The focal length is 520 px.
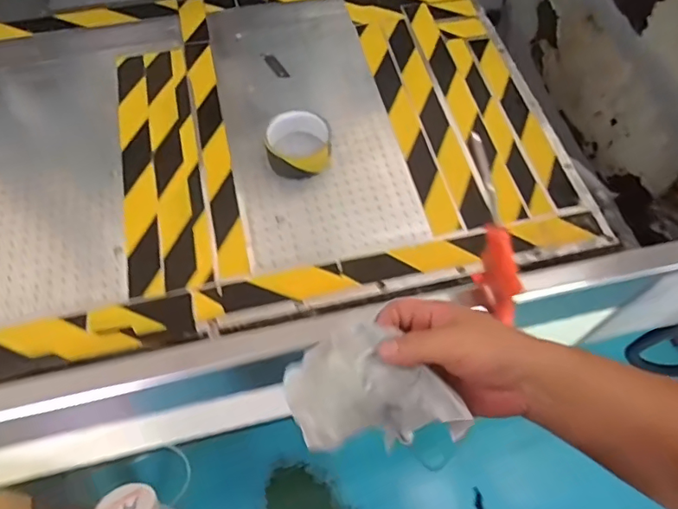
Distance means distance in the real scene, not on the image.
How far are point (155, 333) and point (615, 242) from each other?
0.554 metres

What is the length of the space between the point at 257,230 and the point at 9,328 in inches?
11.43

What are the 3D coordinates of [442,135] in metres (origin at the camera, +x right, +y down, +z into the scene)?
(0.144, -0.165, 0.719)

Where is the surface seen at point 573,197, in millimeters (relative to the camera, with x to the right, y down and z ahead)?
(308, -74, 677)

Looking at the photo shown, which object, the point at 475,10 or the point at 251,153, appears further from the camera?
the point at 475,10

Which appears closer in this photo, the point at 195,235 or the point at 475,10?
the point at 195,235

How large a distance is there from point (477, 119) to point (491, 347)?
0.460 meters

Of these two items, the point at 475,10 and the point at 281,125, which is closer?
the point at 281,125

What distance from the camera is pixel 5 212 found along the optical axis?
0.641 metres

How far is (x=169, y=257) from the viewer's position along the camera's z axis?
615mm

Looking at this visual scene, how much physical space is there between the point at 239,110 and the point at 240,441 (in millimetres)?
865

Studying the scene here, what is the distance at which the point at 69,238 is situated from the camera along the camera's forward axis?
62.4 cm

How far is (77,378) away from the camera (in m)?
0.543

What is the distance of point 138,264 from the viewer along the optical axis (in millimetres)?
609

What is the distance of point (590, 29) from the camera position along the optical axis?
35.90 inches

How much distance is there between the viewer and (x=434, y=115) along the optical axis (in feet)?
2.411

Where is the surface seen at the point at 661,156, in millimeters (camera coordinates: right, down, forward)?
(498, -152, 800)

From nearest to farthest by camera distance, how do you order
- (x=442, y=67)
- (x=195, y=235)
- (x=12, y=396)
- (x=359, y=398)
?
1. (x=359, y=398)
2. (x=12, y=396)
3. (x=195, y=235)
4. (x=442, y=67)

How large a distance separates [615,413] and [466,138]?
0.452m

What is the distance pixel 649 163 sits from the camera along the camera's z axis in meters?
0.830

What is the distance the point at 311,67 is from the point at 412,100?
0.161 m

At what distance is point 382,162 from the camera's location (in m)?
0.694

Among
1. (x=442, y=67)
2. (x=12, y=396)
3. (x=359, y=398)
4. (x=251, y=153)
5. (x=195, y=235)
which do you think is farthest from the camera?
(x=442, y=67)
